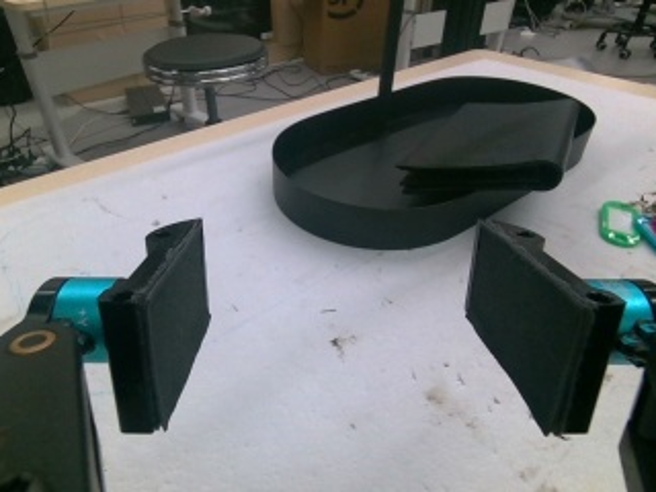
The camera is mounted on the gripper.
Can you tell how far the surface at (374, 337) is from the camera, in cm? 22.2 cm
What depth would a depth sensor at the camera report for the surface at (607, 72), in cm? 265.5 cm
How far away from the viewer does the surface at (244, 56) sit, in cm? 106.2 cm
Depth estimate for the surface at (9, 80), please. I need it in cm. 199.9 cm
From the camera, how far is the surface at (326, 144), in cm? 38.0 cm
What's the z-distance of the surface at (587, 449) from the camera, in cm? 18.0 cm
